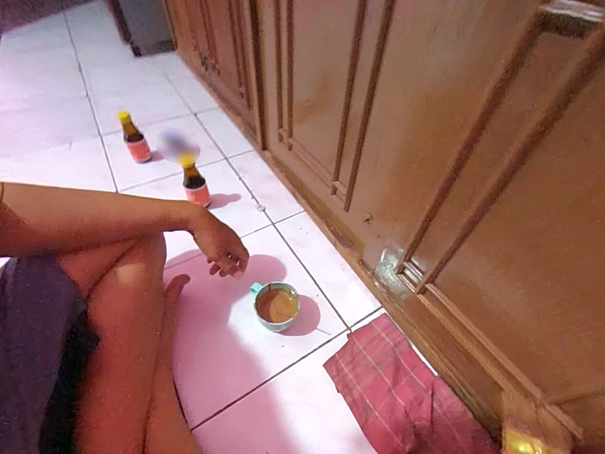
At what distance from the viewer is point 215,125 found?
1.208 m

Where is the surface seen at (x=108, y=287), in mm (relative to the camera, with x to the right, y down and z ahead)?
(-269, 83, 395)

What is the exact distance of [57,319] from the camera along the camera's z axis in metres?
0.364

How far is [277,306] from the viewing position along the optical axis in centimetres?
52.6

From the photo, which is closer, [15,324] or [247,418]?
[15,324]

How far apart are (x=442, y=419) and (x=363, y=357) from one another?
140 mm

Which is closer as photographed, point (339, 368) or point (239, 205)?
point (339, 368)

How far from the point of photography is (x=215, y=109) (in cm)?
117.2

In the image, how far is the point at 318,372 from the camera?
18.86 inches

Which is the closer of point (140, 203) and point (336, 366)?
point (140, 203)

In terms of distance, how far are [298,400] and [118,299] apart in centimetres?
31.2

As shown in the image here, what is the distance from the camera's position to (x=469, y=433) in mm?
419

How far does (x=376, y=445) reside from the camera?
420mm

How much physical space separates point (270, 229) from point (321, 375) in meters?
0.346

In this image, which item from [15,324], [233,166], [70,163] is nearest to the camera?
[15,324]

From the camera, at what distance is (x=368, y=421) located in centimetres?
43.7

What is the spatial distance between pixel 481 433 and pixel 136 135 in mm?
1064

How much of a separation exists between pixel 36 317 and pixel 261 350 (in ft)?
1.054

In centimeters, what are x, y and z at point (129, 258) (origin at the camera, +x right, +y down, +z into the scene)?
(-24.9, 4.5, 41.0)

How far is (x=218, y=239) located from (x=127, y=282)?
0.486ft

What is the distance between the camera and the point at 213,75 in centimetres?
117.4

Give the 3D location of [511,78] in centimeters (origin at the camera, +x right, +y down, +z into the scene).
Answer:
(18.0, -12.8, 24.5)

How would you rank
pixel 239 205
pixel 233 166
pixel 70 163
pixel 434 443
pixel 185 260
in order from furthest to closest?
pixel 70 163, pixel 233 166, pixel 239 205, pixel 185 260, pixel 434 443
